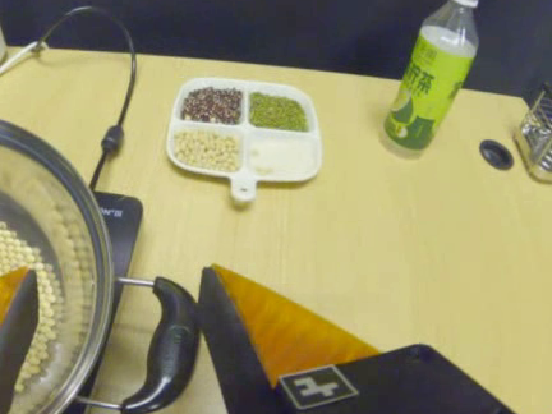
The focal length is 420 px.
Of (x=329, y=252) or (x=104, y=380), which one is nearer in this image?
(x=104, y=380)

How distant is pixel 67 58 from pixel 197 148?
263 mm

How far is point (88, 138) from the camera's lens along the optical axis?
37.9 centimetres

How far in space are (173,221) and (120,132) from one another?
121 mm

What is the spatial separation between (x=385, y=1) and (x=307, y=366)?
63.5cm

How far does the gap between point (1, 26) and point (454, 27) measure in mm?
660

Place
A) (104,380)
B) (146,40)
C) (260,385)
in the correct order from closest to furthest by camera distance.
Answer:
(260,385) < (104,380) < (146,40)

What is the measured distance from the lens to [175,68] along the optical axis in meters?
0.490

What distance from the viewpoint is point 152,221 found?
0.345m

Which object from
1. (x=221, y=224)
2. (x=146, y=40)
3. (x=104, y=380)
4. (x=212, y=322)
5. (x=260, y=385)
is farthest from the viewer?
(x=146, y=40)

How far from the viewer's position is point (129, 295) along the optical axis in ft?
0.970

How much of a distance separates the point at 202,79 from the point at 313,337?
416mm

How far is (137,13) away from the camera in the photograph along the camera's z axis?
0.533 m

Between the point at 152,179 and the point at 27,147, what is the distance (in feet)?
0.594

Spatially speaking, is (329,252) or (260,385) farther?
(329,252)

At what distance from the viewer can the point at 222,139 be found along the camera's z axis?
0.406m

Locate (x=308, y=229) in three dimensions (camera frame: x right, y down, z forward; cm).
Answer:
(3.1, 2.4, 37.8)

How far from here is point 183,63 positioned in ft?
1.638

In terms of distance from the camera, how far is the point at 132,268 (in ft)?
1.037

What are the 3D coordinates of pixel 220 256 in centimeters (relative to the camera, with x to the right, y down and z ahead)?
(-4.4, 4.7, 34.1)

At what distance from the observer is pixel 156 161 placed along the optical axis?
15.23 inches

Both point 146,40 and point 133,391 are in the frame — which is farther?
point 146,40

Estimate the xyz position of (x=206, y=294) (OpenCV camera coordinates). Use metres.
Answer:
(-0.024, 0.038, 0.153)
